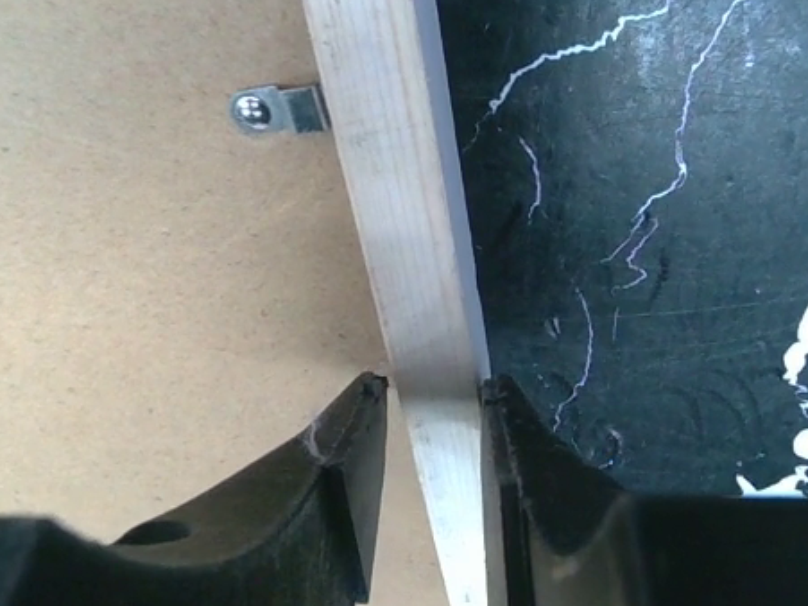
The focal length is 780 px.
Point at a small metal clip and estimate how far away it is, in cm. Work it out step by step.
Position in the image: (271, 110)
Endpoints: (230, 109), (325, 109)
Size in pixels = 325 − 230 = 95 px
Actual size ≈ 1.5 cm
Depth = focal length × actual size / size in pixels = 780 × 1.5 / 95 = 12.3 cm
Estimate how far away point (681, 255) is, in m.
0.15
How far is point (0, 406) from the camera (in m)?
0.17
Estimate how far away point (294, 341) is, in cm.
15.3
